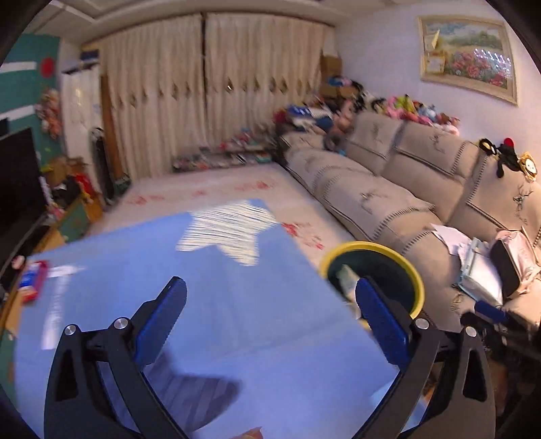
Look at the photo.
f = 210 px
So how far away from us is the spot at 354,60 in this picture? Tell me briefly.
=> Along the camera's viewing axis, the spot at 354,60 is 190 centimetres out.
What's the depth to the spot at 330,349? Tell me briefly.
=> The distance between the lens and the spot at 330,349 is 22 centimetres.
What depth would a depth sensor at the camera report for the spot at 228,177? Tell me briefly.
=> Looking through the camera, the spot at 228,177 is about 212 centimetres away.
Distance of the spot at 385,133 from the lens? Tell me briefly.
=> The range from the camera to the spot at 385,133 is 153 centimetres.
